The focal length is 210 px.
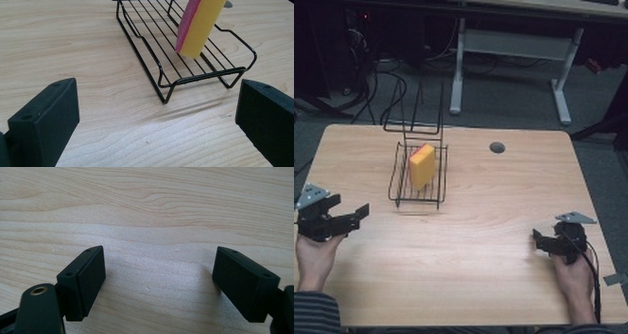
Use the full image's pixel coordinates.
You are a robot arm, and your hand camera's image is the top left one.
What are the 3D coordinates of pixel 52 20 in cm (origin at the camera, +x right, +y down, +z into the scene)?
(-15.0, -10.0, 31.5)

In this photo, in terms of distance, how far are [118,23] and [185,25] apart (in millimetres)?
145

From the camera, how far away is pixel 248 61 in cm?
35.6

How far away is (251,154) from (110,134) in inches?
6.28

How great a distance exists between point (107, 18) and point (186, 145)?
245mm

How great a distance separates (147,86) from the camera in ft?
0.879

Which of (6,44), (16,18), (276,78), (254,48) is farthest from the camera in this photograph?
(254,48)

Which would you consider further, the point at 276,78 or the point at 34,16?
the point at 276,78

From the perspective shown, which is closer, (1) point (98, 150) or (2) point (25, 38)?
(1) point (98, 150)

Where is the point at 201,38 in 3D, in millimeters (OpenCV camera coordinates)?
(65, -53, 244)

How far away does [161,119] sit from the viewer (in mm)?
240

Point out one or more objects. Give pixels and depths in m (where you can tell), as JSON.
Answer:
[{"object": "black wire rack", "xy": [203, 78]}, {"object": "yellow sponge", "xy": [207, 7], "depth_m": 0.217}]

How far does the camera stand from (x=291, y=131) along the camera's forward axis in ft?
0.230

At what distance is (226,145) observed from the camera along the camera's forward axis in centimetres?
23.6

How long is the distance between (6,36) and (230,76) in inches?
12.92

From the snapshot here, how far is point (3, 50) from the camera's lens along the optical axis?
0.836 feet

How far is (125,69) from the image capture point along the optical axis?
0.279 metres

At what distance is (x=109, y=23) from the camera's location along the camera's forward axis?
1.120ft
